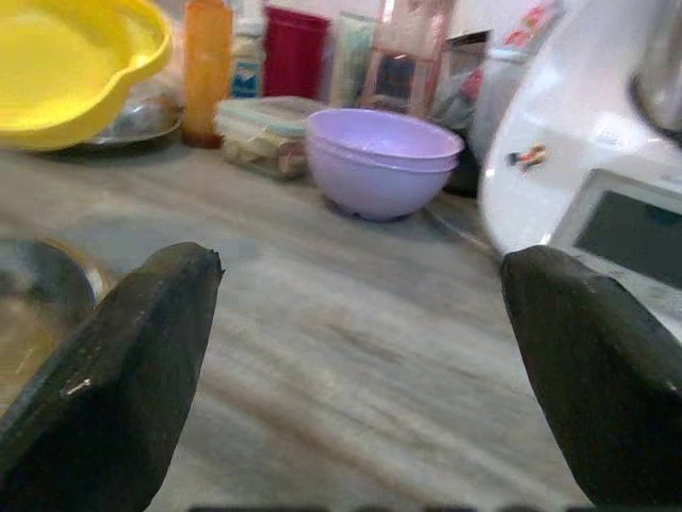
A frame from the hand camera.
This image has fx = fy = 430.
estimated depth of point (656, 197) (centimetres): 29.8
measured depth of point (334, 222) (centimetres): 38.5
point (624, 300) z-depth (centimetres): 6.8
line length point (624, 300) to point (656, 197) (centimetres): 29.2
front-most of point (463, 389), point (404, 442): point (404, 442)
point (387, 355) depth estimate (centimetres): 23.7
